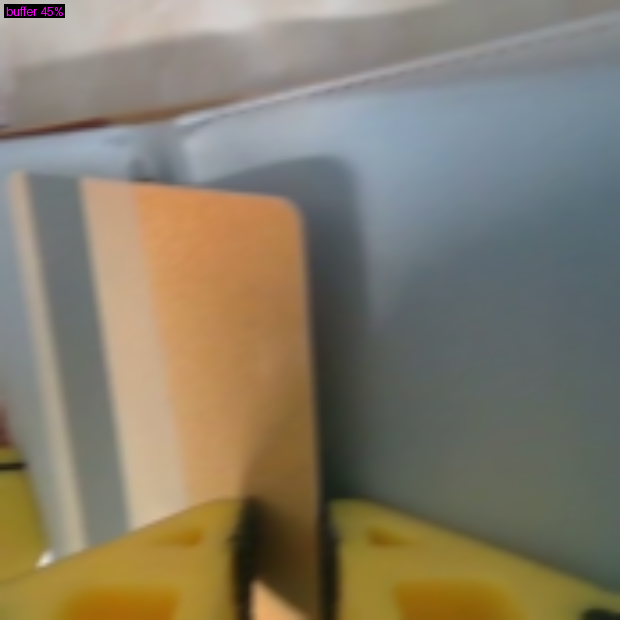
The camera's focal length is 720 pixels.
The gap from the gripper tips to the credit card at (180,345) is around 1 inch.
